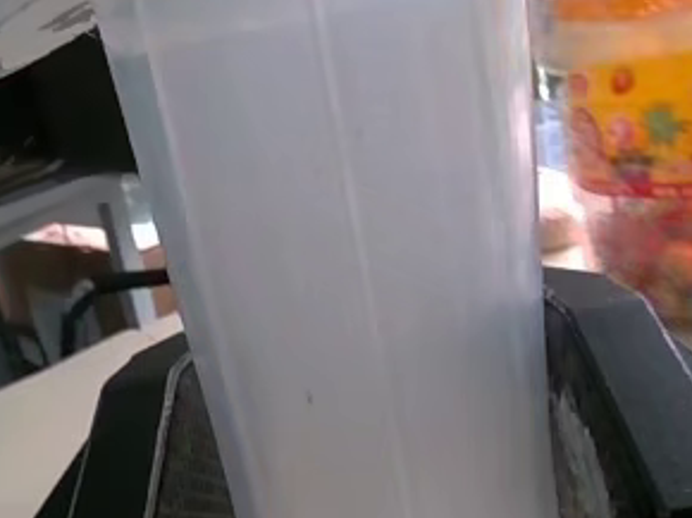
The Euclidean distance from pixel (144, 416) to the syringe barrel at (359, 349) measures 0.7 in.
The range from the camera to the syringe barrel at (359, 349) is 3.0 in.
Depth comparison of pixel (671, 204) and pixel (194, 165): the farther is pixel (671, 204).
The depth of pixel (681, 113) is 17.8 in.
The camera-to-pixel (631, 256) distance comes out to 19.4 in.
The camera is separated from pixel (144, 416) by 3.0 in.
